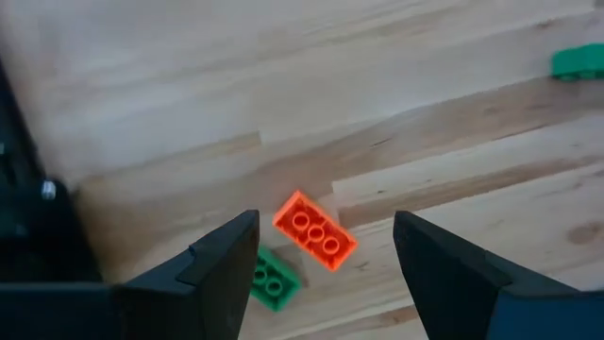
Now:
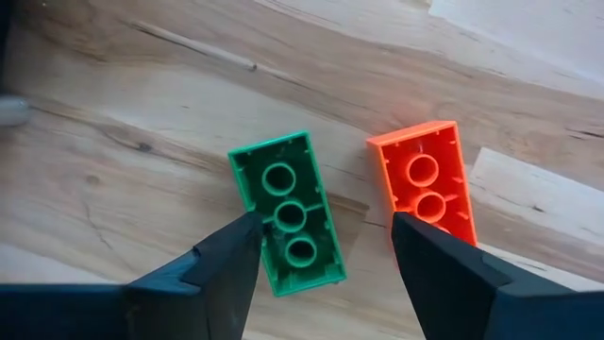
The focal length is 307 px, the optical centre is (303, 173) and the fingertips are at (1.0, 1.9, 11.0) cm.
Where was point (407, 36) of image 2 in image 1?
[261, 159]
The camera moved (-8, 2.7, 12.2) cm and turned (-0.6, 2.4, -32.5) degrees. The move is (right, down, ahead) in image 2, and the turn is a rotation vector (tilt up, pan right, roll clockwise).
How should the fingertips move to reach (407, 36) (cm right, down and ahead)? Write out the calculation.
Same point in image 1: (261, 159)
Lens distortion: small
Without the rotation = (261, 159) rotated by (0.6, -2.4, 32.5) degrees = (264, 132)
Shift in x = 264 - 407 = -143 px
Pixels from centre = 264 - 303 = -39 px
Depth = (focal length · move right - pixels from centre · move ahead) / shift = (307 · (-8) - (-39) · 12.2) / (-143) = (-2456 - (-475.8)) / (-143) = -1980.2 / (-143) = 13.8 cm
Right of the camera = (x - centre x) · depth / focal length = (407 - 303) · 13.8 / 307 = 4.7 cm
Down from the camera = (y - centre y) · depth / focal length = (36 - 173) · 13.8 / 307 = -6.2 cm
From the fingertips = (right, down, depth) - fingertips = (4.7, -6.2, 13.8) - (1.0, 1.9, 11.0) = (3.7, -8.1, 2.8) cm
Between the fingers? no
